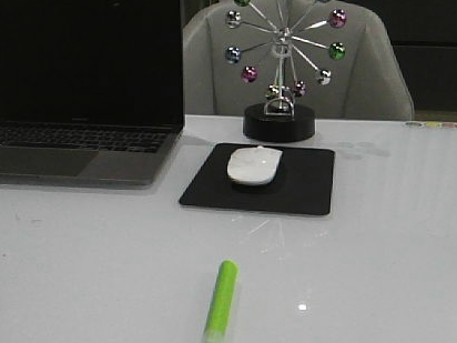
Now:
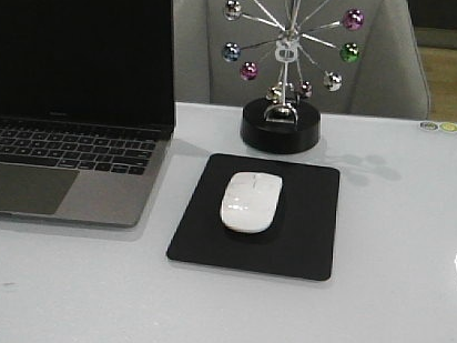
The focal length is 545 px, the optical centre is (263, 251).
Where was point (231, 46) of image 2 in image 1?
[233, 49]
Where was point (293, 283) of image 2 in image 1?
[295, 218]
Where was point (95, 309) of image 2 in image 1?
[115, 235]
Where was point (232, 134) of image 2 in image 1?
[235, 132]
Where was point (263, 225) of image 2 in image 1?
[266, 178]
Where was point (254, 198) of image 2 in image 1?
[257, 160]
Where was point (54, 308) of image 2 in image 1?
[78, 234]
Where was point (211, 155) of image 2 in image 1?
[217, 144]
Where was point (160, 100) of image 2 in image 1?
[171, 106]
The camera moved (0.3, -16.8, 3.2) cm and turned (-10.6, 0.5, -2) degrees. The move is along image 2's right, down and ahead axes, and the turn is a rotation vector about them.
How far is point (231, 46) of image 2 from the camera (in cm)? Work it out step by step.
Match in image 1: (233, 49)
Lens distortion: small
With the camera's turn undone = (233, 49) rotated by (10.6, -0.5, 2) degrees = (235, -77)
Disparity in y = -77 - 46 = -123 px
Pixels from centre = -77 - 251 = -328 px
Depth = (focal length * move down - pixels from centre * move ahead) / disparity = (545 * (-16.8) - (-328) * 3.2) / (-123) = (-9156 - (-1049.6)) / (-123) = -8106.4 / (-123) = 65.9 cm
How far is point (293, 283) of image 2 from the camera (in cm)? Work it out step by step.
Match in image 1: (295, 218)
Lens distortion: small
With the camera's turn undone = (295, 218) rotated by (10.6, -0.5, 2) degrees = (294, 116)
Disparity in y = 116 - 283 = -167 px
Pixels from centre = 116 - 251 = -135 px
Depth = (focal length * move down - pixels from centre * move ahead) / disparity = (545 * (-16.8) - (-135) * 3.2) / (-167) = (-9156 - (-432)) / (-167) = -8724 / (-167) = 52.2 cm
